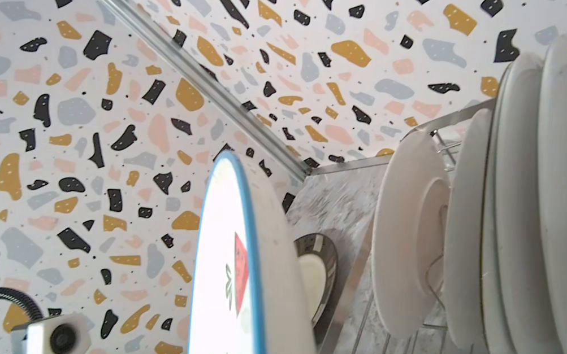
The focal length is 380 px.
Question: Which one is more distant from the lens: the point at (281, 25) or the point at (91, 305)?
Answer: The point at (91, 305).

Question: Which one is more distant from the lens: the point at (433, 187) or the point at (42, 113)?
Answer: The point at (42, 113).

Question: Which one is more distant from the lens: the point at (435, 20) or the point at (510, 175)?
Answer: The point at (435, 20).

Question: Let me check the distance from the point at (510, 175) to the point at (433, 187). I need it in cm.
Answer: 13.7 cm.

